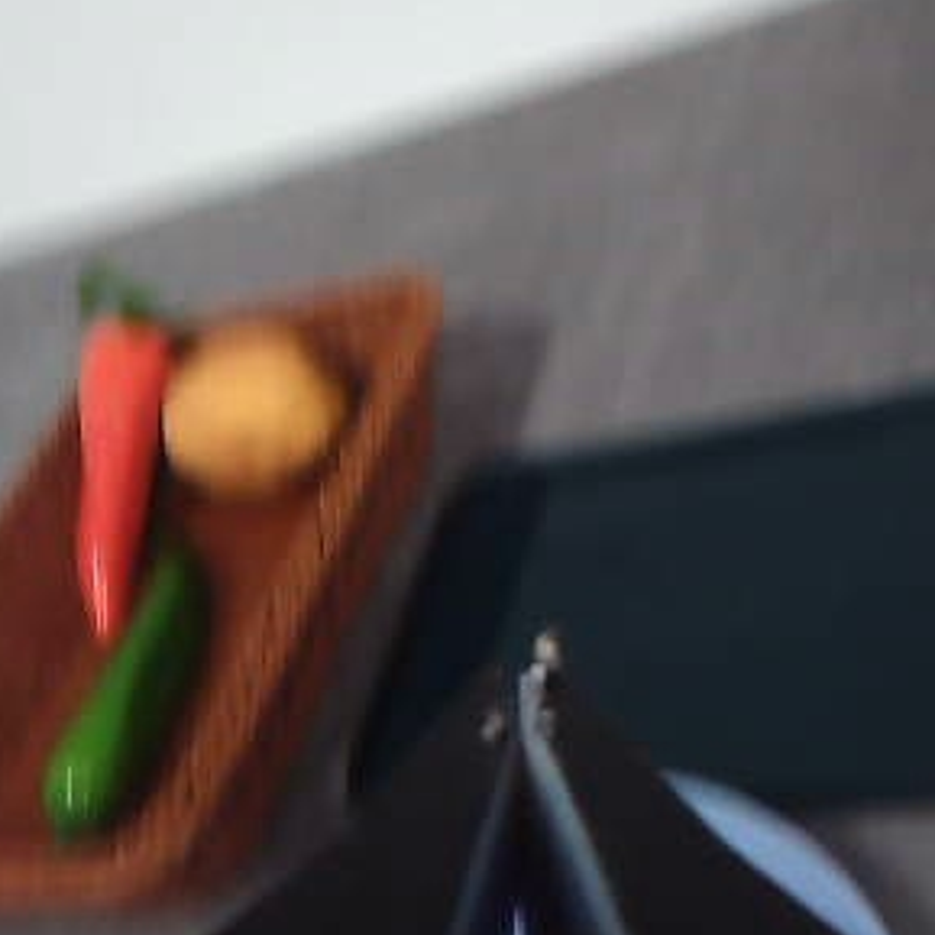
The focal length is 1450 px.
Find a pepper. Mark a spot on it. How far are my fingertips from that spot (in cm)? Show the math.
Where the fingertips would meet: at (519, 707), depth ≈ 13.4 cm
Pepper: at (111, 745), depth ≈ 50.3 cm
Ahead = object depth − fingertip depth = 50.3 − 13.4 = 36.9 cm
Right of the fingertips ≈ -14.1 cm
Down from the fingertips ≈ 8.4 cm
Distance = √(ahead² + right² + down²) = √(36.9² + (-14.1)² + 8.4²) = 40.4 cm
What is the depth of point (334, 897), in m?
0.089
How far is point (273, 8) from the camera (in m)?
0.815
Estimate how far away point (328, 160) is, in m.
0.873
